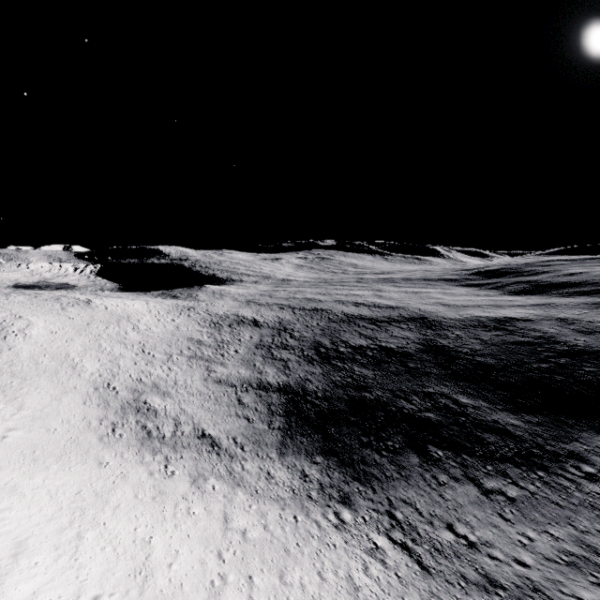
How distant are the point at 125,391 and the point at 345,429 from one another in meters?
29.2

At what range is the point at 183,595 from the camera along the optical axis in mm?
17188

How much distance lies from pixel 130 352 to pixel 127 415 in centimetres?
1591

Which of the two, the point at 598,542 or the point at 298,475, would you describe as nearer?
the point at 598,542

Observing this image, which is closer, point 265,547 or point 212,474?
point 265,547

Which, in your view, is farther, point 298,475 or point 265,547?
point 298,475

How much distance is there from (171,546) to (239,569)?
510cm

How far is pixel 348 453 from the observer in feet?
112

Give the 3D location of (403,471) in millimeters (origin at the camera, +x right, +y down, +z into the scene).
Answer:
(10586, 17484, 30656)

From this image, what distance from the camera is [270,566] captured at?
2053cm

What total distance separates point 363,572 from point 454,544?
7421 mm

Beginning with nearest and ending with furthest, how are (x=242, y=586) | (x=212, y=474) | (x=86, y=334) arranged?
(x=242, y=586) → (x=212, y=474) → (x=86, y=334)

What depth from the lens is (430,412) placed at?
129 feet

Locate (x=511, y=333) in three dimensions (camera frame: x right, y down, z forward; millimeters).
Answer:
(42854, 6746, 60812)

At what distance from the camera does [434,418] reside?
3825 cm

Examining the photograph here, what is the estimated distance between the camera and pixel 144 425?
115 ft

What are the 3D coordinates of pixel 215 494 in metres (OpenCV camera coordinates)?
(-7.81, 17.90, 27.61)

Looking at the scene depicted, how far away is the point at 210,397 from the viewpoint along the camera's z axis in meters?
42.6

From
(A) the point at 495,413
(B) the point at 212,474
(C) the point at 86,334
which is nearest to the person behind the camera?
(B) the point at 212,474

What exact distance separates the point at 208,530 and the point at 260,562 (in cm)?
491

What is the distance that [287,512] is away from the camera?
26.4 meters

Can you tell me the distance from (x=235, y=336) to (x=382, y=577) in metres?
49.9

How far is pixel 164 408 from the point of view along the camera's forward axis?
3850cm
